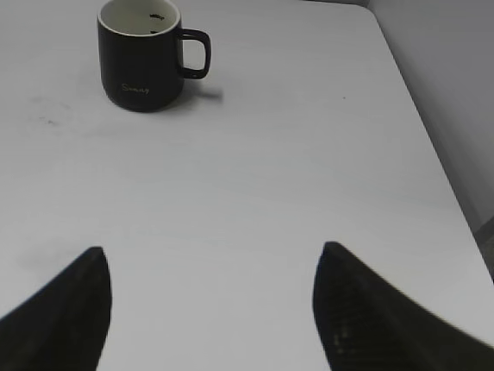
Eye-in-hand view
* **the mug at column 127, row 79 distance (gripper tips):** 0.337m
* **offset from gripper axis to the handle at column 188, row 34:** left: 0.020m; up: 0.041m
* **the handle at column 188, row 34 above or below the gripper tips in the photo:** above
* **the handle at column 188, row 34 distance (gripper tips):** 0.346m
